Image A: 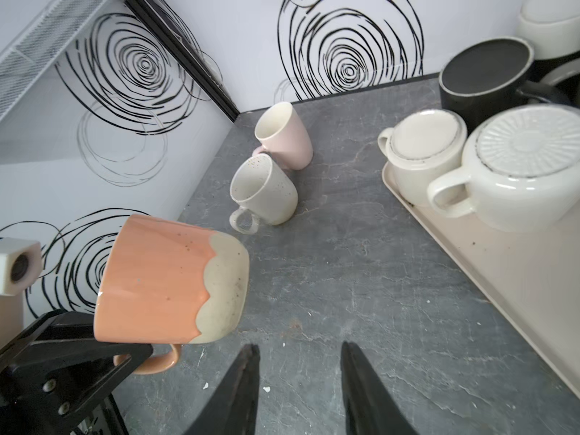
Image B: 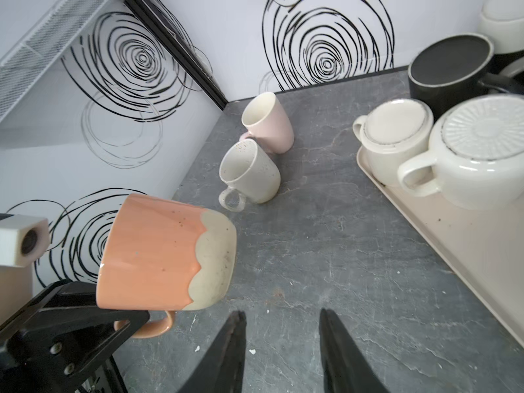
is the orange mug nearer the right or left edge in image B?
Left

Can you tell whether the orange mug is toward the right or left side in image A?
Left

